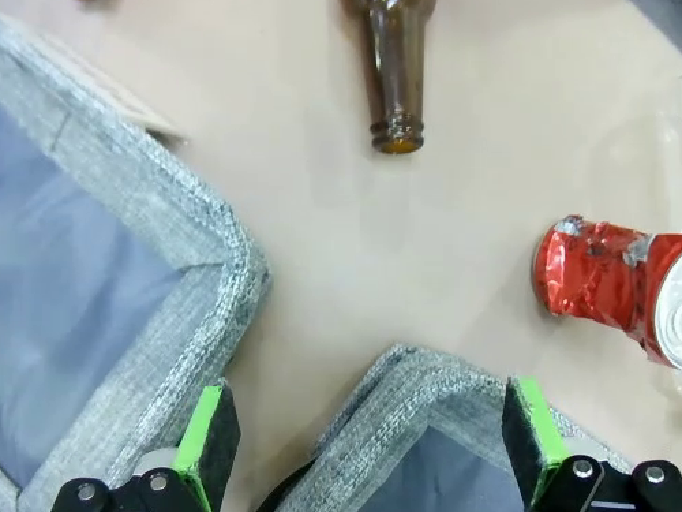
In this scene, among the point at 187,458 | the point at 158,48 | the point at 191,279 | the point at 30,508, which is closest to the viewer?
the point at 187,458

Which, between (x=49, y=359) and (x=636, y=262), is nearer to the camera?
(x=636, y=262)

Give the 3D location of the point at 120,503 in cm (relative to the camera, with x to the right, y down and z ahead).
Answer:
(-4.7, 5.2, 8.9)

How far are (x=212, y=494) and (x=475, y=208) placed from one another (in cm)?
20.8

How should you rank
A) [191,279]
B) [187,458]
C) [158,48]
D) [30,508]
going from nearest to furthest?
1. [187,458]
2. [191,279]
3. [30,508]
4. [158,48]

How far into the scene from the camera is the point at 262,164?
0.844 ft

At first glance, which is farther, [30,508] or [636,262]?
[30,508]

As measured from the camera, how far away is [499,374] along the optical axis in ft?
0.84

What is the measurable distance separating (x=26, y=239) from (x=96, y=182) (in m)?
0.06

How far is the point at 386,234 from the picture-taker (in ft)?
0.85

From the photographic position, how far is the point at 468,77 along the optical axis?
276 mm

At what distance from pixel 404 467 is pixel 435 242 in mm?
120

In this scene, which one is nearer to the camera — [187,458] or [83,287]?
[187,458]

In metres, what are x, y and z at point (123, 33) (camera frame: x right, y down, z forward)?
(-0.131, -0.133, 0.258)

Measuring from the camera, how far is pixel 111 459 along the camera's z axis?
0.15m

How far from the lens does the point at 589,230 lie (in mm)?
227

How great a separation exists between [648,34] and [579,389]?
0.27 m

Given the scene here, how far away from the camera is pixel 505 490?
0.790 ft

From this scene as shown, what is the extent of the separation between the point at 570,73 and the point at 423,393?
0.788 ft

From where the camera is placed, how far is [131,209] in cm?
20.8

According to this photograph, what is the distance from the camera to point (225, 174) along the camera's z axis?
25.5 cm

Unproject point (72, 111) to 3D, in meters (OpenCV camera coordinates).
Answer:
(-0.100, -0.054, 0.161)

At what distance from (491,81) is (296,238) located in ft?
0.49
